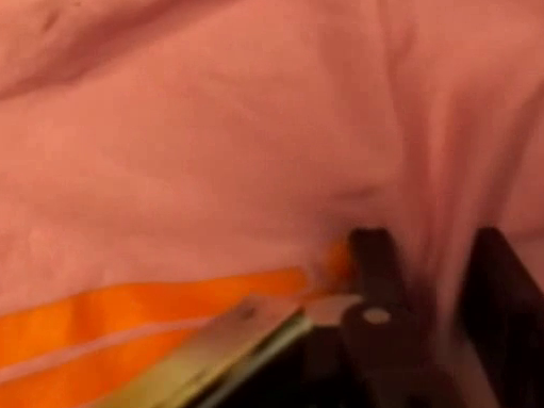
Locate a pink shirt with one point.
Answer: (171, 139)
